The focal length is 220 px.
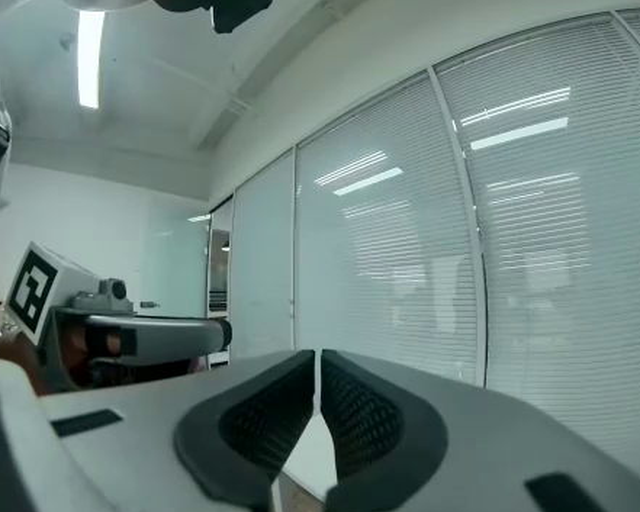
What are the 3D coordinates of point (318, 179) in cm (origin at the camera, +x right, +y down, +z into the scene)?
(-1.1, -50.9, 139.8)

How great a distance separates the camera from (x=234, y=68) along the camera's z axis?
1.684 metres

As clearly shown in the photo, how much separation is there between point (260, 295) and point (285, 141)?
1285 millimetres

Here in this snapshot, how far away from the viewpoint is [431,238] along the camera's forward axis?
87.7cm

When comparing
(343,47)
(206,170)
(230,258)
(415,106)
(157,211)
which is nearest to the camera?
(415,106)

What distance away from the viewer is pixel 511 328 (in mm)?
616

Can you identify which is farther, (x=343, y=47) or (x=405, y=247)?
(x=343, y=47)

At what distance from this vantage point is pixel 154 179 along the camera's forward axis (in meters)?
2.480

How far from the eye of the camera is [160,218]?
2.507m

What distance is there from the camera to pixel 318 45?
1524 millimetres

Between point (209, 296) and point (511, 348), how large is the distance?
3.124m

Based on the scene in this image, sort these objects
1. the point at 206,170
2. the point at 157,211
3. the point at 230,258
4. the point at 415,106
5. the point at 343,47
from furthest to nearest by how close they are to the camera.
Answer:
the point at 206,170
the point at 157,211
the point at 230,258
the point at 343,47
the point at 415,106

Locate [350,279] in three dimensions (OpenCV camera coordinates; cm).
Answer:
(16.2, 12.4, 115.6)

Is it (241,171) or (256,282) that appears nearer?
(256,282)

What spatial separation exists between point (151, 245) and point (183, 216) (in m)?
0.581

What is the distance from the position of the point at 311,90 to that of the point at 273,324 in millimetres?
1864

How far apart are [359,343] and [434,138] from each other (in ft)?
3.523

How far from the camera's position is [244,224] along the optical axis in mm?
2051

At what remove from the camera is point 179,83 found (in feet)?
6.198

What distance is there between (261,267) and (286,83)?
1.798m

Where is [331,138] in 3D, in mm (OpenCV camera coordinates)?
(76, -791, 1361)

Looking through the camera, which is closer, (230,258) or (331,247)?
(331,247)

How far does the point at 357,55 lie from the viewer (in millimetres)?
1196
